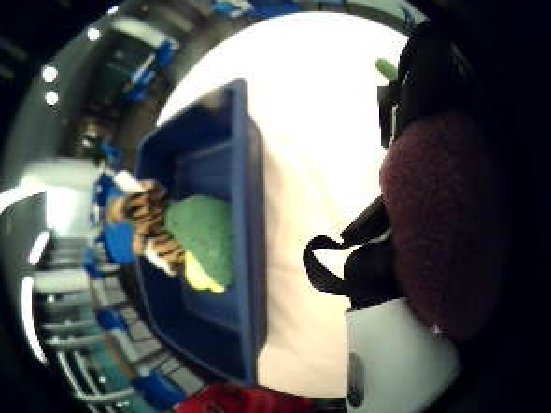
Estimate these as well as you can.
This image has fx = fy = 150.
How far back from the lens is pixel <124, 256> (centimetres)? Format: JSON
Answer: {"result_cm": 42.2}
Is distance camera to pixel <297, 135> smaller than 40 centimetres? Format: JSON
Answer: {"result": true}
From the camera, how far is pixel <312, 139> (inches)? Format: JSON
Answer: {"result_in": 8.2}
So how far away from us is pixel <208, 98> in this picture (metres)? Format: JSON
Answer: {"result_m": 0.143}
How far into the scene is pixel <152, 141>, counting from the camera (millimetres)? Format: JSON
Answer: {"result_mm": 192}
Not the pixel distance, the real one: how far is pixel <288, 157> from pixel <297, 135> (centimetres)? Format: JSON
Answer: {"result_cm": 3.9}
